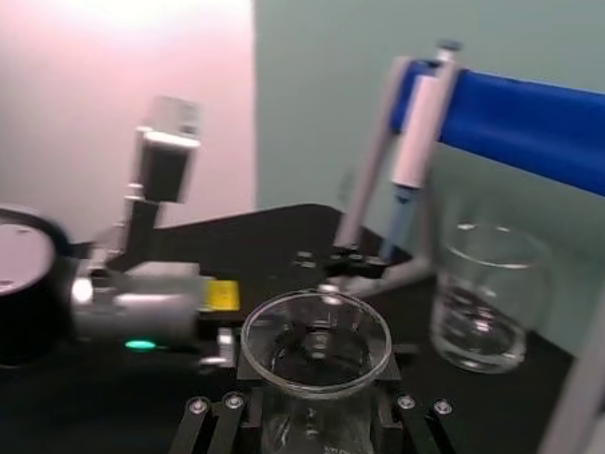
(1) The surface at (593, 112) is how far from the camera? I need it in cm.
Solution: Around 37.4 cm
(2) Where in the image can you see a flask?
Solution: (315, 342)
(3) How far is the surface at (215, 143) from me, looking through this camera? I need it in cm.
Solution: Around 107.6 cm
